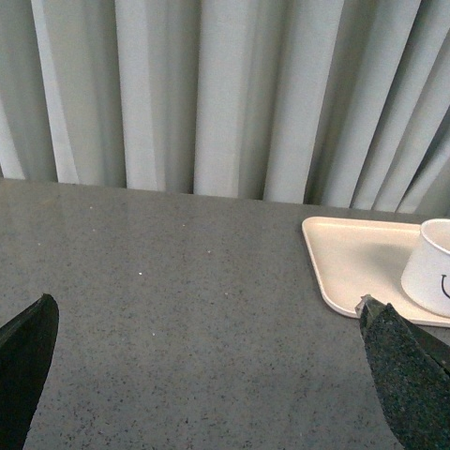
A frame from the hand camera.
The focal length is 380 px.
Where is the mug located at (x=443, y=266) left-right relative to the gripper fingers, and how far? Use a full sentence. Laterally, the mug located at (x=443, y=266) lies away from the gripper tips by 287 mm right.
What is the projected distance from the fingertips to the mug located at (x=443, y=266) along the approach direction? Use a full sentence. Moving straight along its axis, the tool tip reaches the level of the mug located at (x=443, y=266) after 251 mm.
